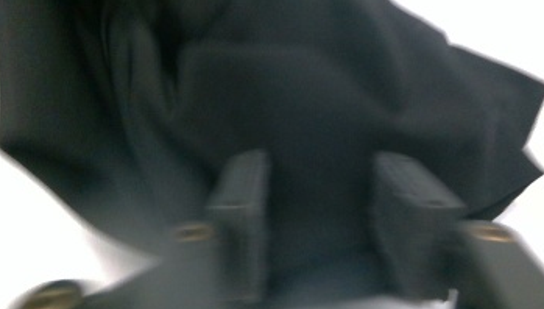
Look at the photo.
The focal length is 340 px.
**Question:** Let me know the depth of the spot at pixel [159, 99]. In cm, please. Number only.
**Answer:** 14.2

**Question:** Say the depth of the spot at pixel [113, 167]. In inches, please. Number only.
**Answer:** 6.1

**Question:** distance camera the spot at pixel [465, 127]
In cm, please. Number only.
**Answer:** 12.3

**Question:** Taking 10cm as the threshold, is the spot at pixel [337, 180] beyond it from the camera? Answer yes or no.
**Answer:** Yes.

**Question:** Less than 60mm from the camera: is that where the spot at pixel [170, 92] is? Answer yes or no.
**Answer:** No.

